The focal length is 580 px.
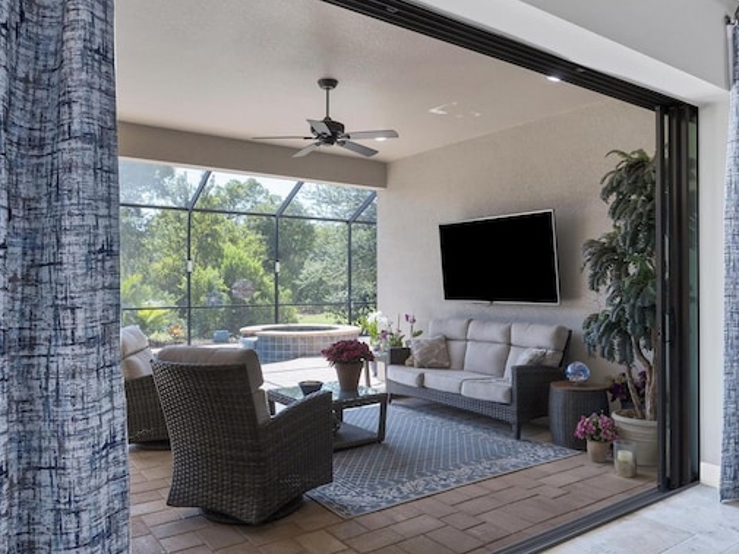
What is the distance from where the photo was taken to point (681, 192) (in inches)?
136

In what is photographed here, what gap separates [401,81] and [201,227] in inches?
232

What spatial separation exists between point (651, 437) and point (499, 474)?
1092mm

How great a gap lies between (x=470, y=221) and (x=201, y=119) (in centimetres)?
296

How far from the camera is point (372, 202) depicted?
9.98 metres

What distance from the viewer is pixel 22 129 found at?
1286 mm

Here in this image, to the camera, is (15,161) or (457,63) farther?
(457,63)

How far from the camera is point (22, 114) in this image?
1.29 meters

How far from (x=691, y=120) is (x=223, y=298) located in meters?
8.07

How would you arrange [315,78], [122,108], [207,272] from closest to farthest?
[315,78] < [122,108] < [207,272]

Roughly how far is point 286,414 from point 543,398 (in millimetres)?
2559

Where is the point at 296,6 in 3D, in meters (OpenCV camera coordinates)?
(-0.43, -1.59, 3.40)

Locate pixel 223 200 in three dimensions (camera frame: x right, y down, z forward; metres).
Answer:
(-2.56, -1.33, 10.13)

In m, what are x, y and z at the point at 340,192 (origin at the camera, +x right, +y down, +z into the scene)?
(-0.56, -1.63, 11.12)

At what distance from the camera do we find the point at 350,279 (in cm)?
1003

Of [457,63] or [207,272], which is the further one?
[207,272]

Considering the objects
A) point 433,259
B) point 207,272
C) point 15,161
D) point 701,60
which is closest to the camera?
point 15,161

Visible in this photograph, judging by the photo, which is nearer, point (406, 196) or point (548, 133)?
point (548, 133)

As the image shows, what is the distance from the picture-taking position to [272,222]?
9.76 m

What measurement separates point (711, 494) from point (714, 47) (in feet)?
8.17

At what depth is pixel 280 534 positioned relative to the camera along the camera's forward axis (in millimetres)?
2968

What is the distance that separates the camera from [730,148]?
3.18 m

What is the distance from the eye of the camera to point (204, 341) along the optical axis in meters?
9.35
